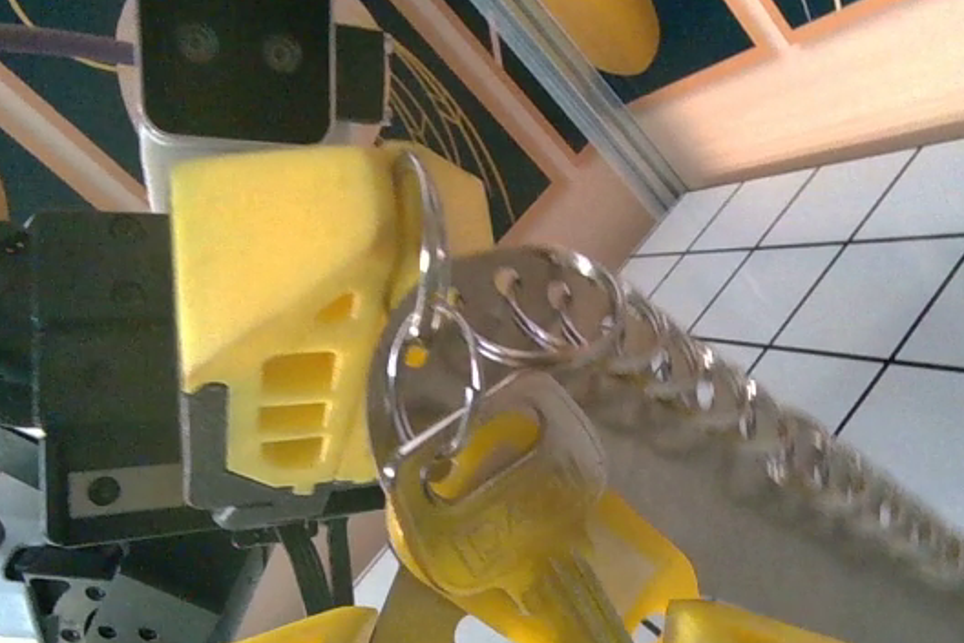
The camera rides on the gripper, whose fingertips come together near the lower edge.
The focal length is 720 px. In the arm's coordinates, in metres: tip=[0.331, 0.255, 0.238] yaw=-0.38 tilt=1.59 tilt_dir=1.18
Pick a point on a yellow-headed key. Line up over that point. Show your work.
Yellow-headed key: at (513, 506)
Going straight down, the gripper lands at: (523, 641)
Error right in the picture ≈ 0.008 m
Error up in the picture ≈ 0.009 m
Picture right, in the arm's axes = (cos(yaw), sin(yaw)) = (cos(-0.38), sin(-0.38)) = (0.929, -0.371)
Picture up, in the arm's axes = (-sin(yaw), cos(yaw)) = (0.371, 0.929)
Move = error right · picture right + error up · picture up = 0.008 · (0.929, -0.371) + 0.009 · (0.371, 0.929) = (0.011, 0.005) m
New position = tip + move = (0.331, 0.255) + (0.011, 0.005) = (0.342, 0.260) m
Distance to move = √(0.011² + 0.005²) = 0.012 m
Lined up before moving (within 0.02 m)? 0.012 < 0.02, so yes
